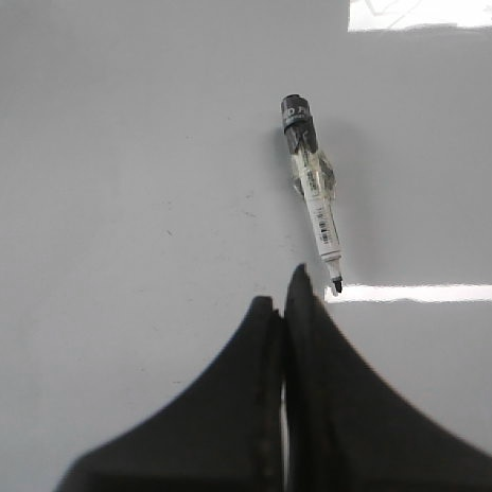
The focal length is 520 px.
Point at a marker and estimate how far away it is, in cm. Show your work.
Position in the image: (311, 193)
Edges: (292, 94), (342, 291)
Apparent size = sqrt((342 - 292)**2 + (291 - 94)**2) = 203 px
Physical size ~ 13.7 cm
Distance from the camera = focal length * physical size / apparent size = 520 * 13.7 / 203 = 35.1 cm
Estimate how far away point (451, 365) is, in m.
0.34
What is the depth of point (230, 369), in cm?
8.7
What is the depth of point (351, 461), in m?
0.06
